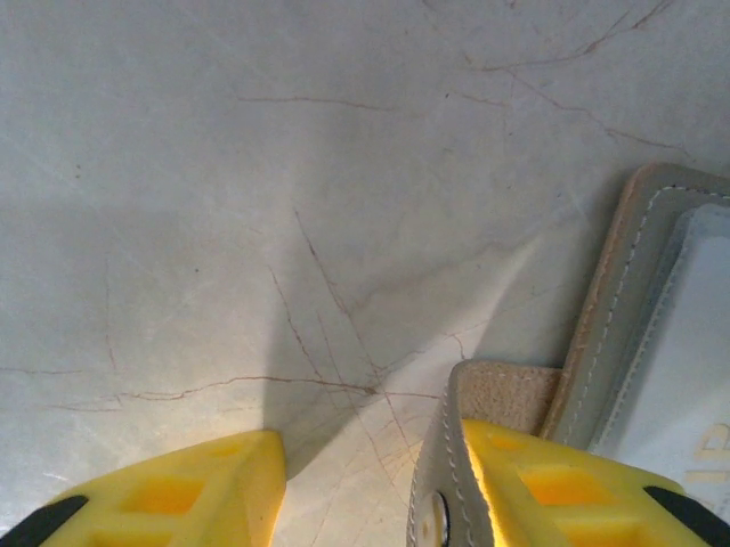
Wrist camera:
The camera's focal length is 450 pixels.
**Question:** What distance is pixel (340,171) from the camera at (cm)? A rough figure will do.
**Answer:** 7

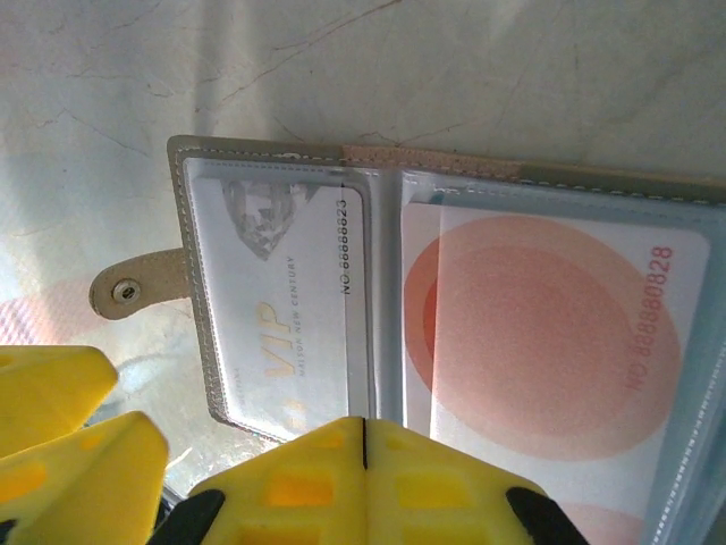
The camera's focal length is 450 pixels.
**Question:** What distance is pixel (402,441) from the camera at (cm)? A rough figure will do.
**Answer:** 8

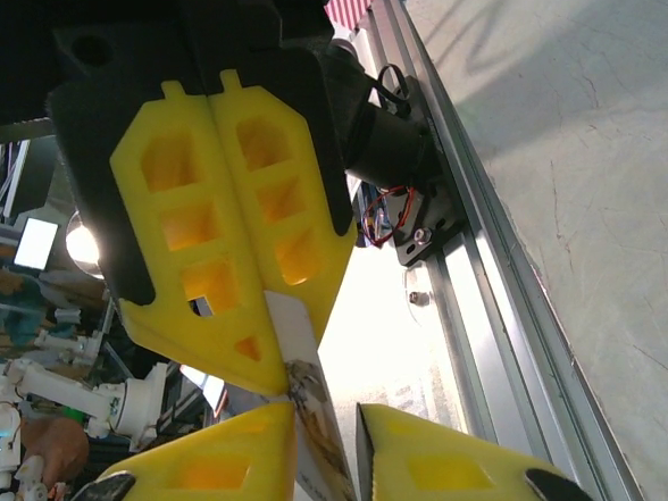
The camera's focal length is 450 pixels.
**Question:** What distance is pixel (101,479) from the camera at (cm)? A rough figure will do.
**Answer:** 6

